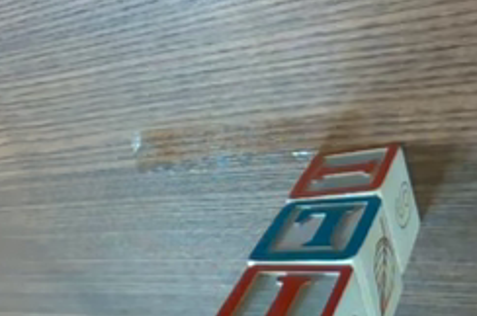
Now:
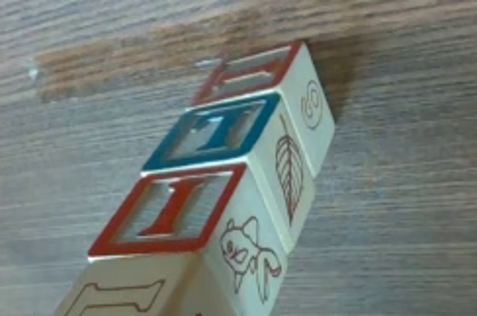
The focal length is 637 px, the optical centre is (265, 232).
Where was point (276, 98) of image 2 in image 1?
[377, 202]
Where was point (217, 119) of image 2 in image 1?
[320, 216]
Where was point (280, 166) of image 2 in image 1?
[377, 266]
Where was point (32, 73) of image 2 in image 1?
[134, 145]
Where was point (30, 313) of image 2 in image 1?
out of view
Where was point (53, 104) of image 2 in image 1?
[150, 174]
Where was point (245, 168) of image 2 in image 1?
[351, 271]
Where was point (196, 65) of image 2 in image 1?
[293, 154]
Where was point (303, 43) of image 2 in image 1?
[400, 147]
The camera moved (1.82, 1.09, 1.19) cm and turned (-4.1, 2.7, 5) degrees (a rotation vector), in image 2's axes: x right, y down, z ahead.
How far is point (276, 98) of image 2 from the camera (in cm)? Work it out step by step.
In image 1: (377, 202)
Lens distortion: small
With the camera's turn undone = (377, 202) rotated by (4.1, -2.7, -5) degrees = (342, 148)
Shift in x = 342 - 276 = 66 px
Pixels from centre = 342 - 265 = 77 px
Depth = (focal length * move right - pixels from centre * move ahead) / shift = (637 * 1.82 - 77 * 1.19) / 66 = (1159.34 - 91.63) / 66 = 1067.71 / 66 = 16.2 cm
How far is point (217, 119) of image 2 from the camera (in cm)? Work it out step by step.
In image 1: (320, 216)
Lens distortion: small
With the camera's turn undone = (320, 216) rotated by (4.1, -2.7, -5) degrees = (286, 167)
Shift in x = 286 - 217 = 69 px
Pixels from centre = 286 - 265 = 21 px
Depth = (focal length * move right - pixels from centre * move ahead) / shift = (637 * 1.82 - 21 * 1.19) / 69 = (1159.34 - 24.99) / 69 = 1134.35 / 69 = 16.4 cm
